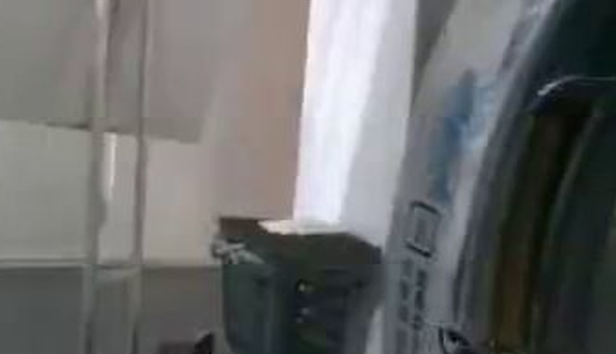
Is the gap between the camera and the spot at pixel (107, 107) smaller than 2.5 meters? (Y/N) Y
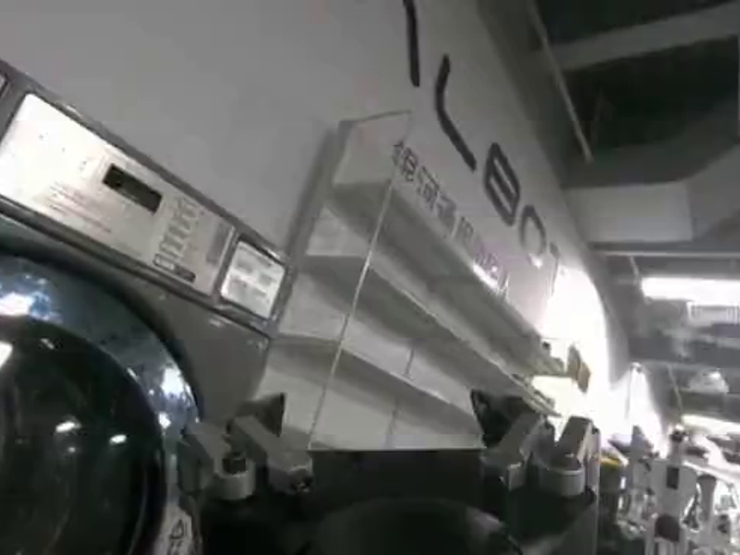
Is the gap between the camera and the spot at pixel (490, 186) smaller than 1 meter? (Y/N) N
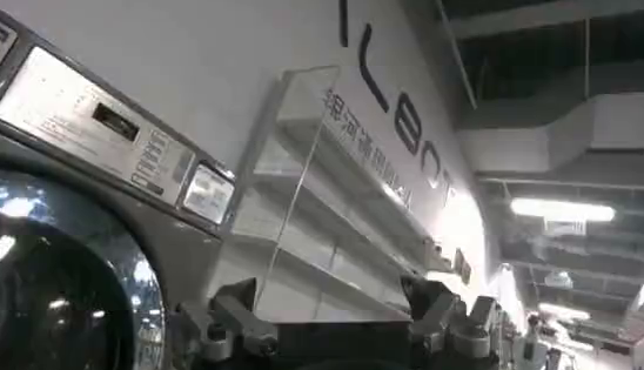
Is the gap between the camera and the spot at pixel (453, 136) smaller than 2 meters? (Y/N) N
